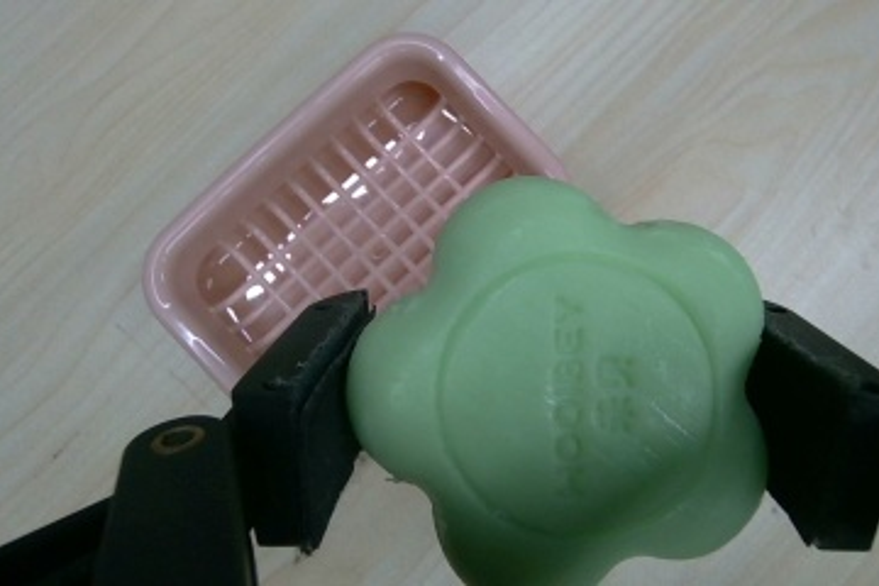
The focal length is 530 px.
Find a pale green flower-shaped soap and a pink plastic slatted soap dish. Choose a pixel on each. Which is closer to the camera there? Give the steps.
Pale green flower-shaped soap: pixel (548, 374), depth ~ 7.1 cm
Pink plastic slatted soap dish: pixel (313, 225), depth ~ 17.4 cm
Compare the depths: 7.1 < 17.4
Closer to the camera: pale green flower-shaped soap
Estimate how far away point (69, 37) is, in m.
0.192
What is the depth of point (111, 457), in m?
0.185
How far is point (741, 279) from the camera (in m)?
0.078
